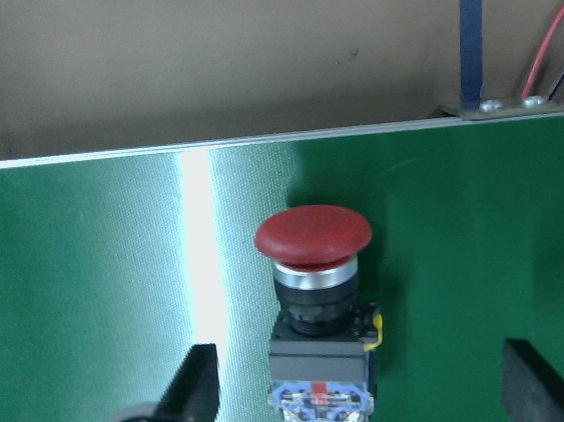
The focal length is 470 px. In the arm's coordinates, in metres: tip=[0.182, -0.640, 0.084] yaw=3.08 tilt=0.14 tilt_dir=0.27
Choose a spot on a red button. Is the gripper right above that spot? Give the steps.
Red button: pixel (308, 238)
Where the gripper would land: (356, 351)
Gap right in the image ≈ -0.016 m
Gap up in the image ≈ 0.041 m
Image right, in the arm's axes = (cos(yaw), sin(yaw)) = (cos(3.08), sin(3.08)) = (-0.998, 0.062)
Image up, in the arm's axes = (-sin(yaw), cos(yaw)) = (-0.062, -0.998)
Move = gap right · image right + gap up · image up = -0.016 · (-0.998, 0.062) + 0.041 · (-0.062, -0.998) = (0.013, -0.042) m
New position = tip + move = (0.182, -0.640) + (0.013, -0.042) = (0.195, -0.682) m
Length of the move = √(0.013² + (-0.042)²) = 0.044 m
Lined up (within 0.02 m)? 0.044 ≥ 0.02, so no
